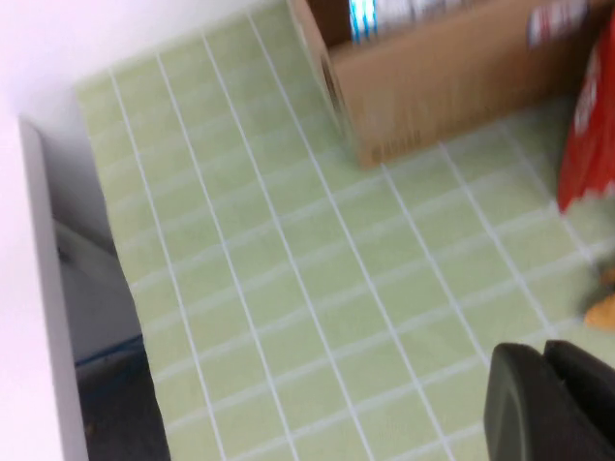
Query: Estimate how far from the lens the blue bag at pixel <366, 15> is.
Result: 39 centimeters
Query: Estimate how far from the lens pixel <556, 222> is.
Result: 43 centimeters
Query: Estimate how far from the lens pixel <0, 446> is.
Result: 46 centimeters
